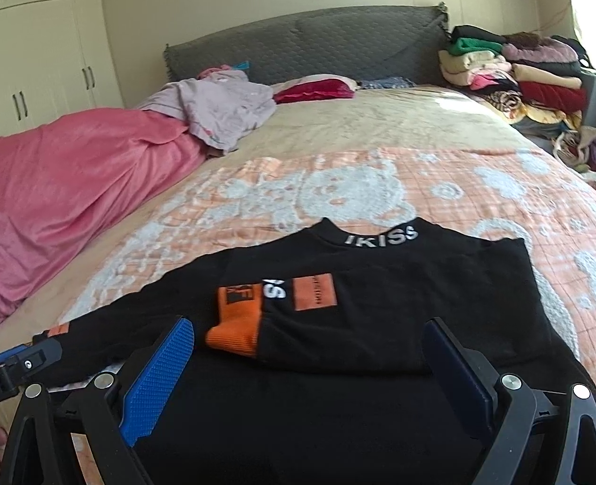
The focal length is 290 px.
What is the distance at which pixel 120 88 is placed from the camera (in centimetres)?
214.1

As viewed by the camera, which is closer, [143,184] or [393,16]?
[143,184]

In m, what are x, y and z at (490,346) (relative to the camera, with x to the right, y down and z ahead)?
(0.172, 0.095, 0.207)

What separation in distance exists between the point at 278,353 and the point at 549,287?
0.31 meters

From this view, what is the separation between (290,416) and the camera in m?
0.19

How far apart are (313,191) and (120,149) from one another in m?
0.47

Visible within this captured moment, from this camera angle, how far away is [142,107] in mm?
774

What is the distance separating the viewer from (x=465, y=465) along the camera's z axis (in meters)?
0.12

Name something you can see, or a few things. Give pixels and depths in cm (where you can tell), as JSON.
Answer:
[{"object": "orange-and-white quilt", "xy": [451, 195], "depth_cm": 43.9}, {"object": "neckband", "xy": [381, 237], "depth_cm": 35.3}, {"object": "pink blanket", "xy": [51, 195]}, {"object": "grey headboard", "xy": [305, 49], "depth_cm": 169.7}, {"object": "black sweatshirt", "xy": [357, 356], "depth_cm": 22.4}, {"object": "pale lilac garment", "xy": [225, 113], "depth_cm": 93.7}]

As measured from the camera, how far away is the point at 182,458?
0.16 m

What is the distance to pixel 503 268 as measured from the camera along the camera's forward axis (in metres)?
0.27

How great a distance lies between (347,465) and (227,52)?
91.48 inches

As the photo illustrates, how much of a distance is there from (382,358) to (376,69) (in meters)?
1.97

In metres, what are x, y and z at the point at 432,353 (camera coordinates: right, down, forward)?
(0.051, 0.043, 0.097)

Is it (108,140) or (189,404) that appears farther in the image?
(108,140)

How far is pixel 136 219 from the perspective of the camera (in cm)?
59.1

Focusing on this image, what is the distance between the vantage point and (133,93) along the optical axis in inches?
85.28
